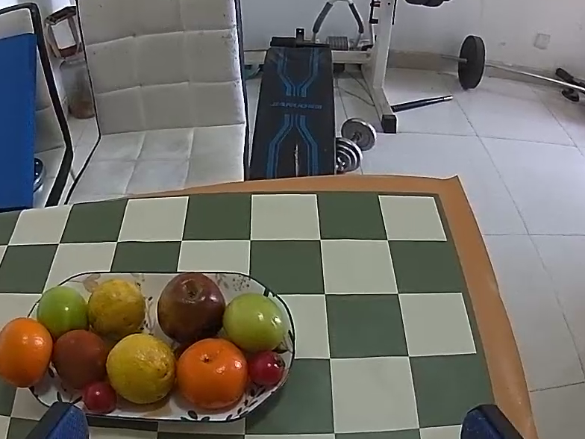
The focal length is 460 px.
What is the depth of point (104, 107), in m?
1.078
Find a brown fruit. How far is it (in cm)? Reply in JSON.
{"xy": [79, 353], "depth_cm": 37.2}
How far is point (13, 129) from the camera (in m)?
0.911
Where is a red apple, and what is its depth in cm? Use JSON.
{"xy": [266, 366], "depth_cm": 38.1}
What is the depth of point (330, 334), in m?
0.446
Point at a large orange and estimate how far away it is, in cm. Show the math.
Pixel: (211, 369)
Edges: (176, 374), (247, 374)
Apparent size = 247 - 176 = 71 px
True size ≈ 5.9 cm
Distance = focal length × true size / apparent size = 460 × 5.9 / 71 = 38.2 cm
